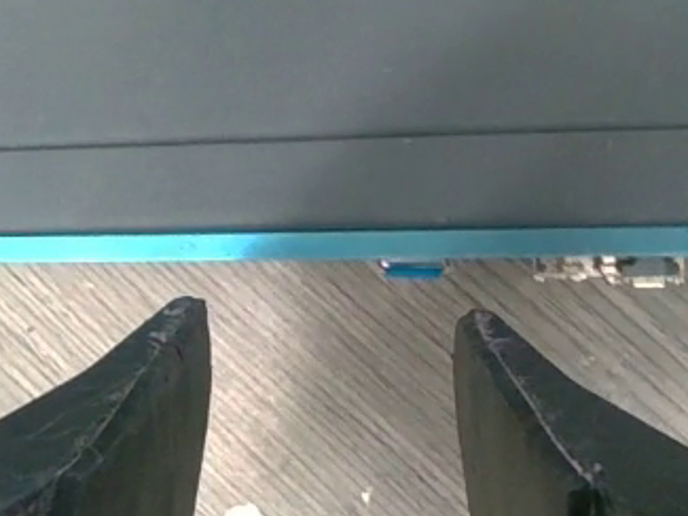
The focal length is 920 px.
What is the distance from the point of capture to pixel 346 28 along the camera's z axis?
6.00 inches

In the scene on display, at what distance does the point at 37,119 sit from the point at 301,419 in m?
0.085

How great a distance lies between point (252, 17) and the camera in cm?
15.5

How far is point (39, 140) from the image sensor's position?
16.1 centimetres

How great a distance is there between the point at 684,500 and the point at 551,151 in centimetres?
8.5

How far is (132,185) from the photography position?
0.159 m

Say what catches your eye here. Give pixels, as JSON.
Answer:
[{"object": "short blue stub", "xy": [413, 267]}]

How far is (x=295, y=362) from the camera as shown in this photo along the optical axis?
0.201 m

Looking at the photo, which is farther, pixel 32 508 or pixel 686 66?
pixel 686 66

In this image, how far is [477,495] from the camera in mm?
120

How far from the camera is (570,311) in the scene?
0.192 meters

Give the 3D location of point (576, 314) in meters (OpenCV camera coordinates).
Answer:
(0.049, 0.012, 0.192)

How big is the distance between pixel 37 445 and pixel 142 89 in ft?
0.275

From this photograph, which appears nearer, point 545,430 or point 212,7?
point 545,430

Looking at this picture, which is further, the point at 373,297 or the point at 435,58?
the point at 373,297

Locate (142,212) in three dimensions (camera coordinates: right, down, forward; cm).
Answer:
(-3.5, -0.8, 15.8)

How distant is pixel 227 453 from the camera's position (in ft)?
0.671

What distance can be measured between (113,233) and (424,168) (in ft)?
0.181
